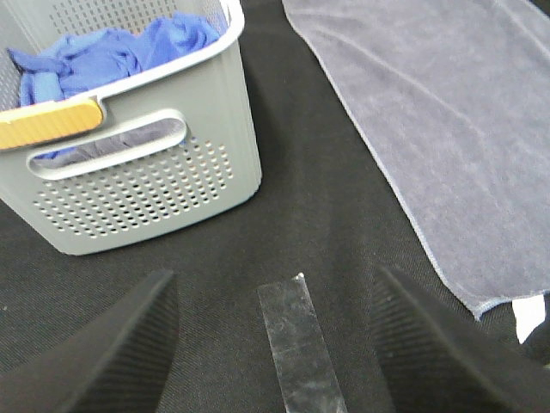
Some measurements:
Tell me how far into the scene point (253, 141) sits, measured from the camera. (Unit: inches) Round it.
17 inches

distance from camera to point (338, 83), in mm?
565 millimeters

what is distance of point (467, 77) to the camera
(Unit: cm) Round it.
54 centimeters

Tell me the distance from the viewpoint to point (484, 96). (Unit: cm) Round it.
51 centimeters

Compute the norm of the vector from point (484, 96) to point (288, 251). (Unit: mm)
310 millimeters

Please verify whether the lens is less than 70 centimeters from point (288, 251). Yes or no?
Yes

